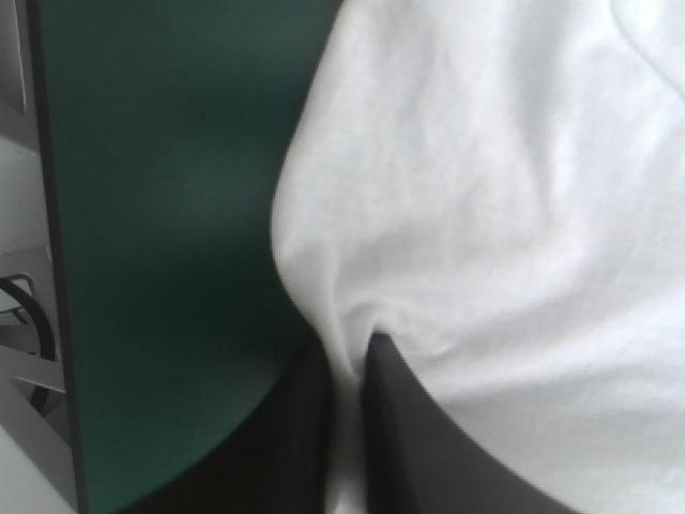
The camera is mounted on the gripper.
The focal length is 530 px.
In the real scene, point column 593, row 167 and point column 399, row 274 are separated by 60 millimetres, point to point.
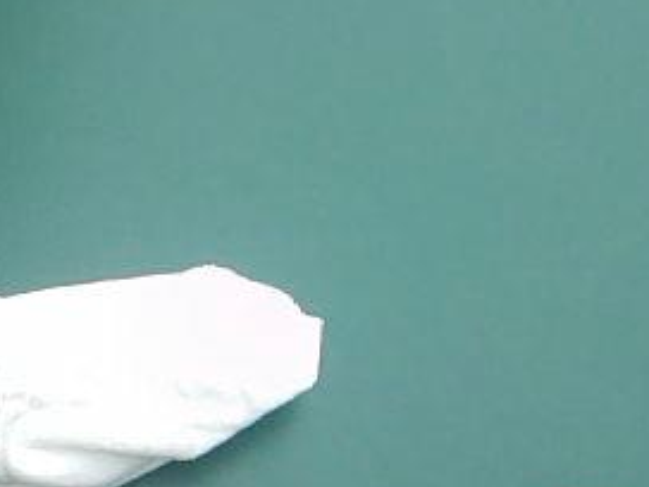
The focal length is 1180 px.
In the real scene, point column 139, row 8 and point column 58, row 242 are separated by 102 millimetres, point to point.
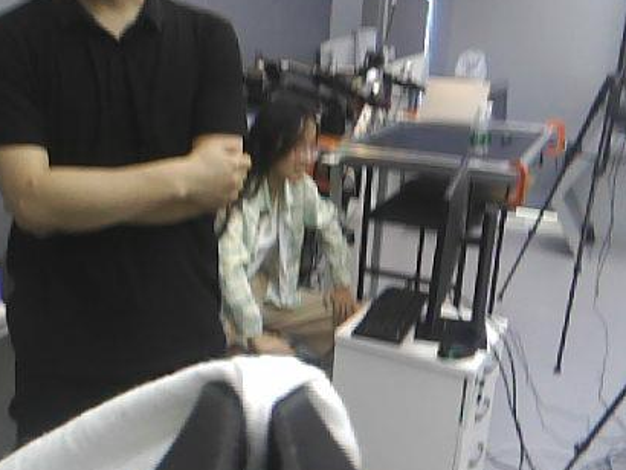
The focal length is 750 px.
In the real scene, point column 599, row 34 and point column 613, row 389 are separated by 2873 millimetres, point to point.
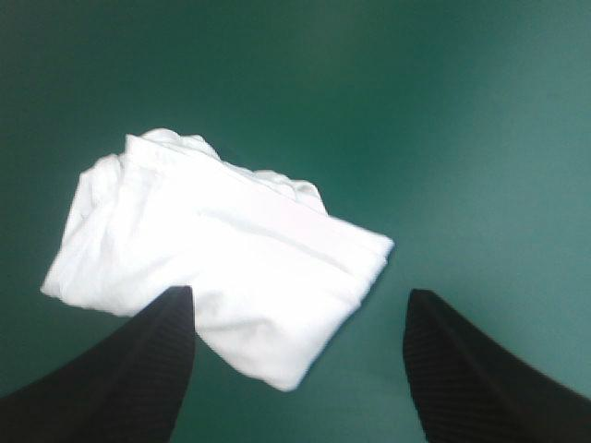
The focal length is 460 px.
In the real scene, point column 66, row 325 and point column 463, row 37 are separated by 399 millimetres, point to point.
